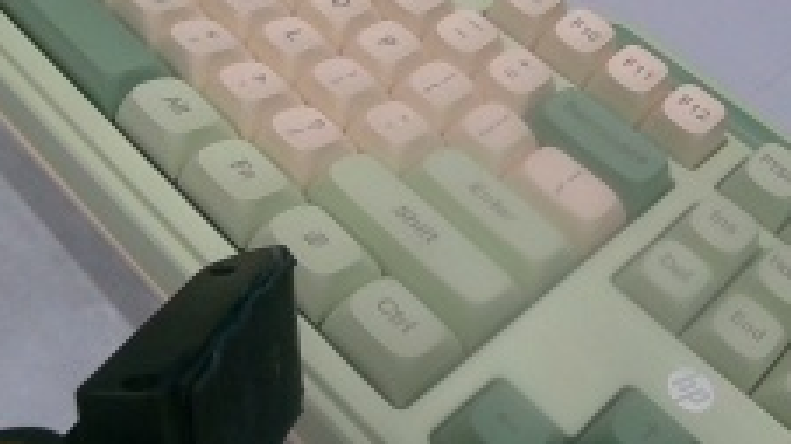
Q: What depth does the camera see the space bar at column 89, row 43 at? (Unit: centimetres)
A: about 17.1 cm
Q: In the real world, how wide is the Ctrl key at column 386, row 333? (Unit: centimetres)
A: about 2.2 cm
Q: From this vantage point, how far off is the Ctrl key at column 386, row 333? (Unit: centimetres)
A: about 14.1 cm
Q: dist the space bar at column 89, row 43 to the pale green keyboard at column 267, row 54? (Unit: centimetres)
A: about 3.9 cm
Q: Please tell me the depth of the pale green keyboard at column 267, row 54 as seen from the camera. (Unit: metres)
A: about 0.186 m
